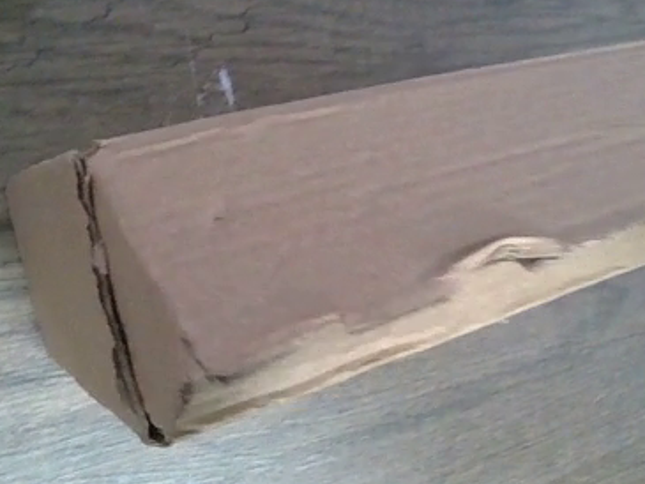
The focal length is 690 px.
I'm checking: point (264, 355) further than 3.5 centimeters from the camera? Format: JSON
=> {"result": true}
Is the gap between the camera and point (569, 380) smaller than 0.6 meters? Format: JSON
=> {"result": true}
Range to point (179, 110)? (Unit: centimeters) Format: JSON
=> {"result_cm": 21.2}
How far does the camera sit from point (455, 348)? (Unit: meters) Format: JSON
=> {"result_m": 0.270}
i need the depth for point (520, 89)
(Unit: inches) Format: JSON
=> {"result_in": 5.8}
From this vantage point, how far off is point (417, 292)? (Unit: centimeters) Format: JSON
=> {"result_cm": 9.8}
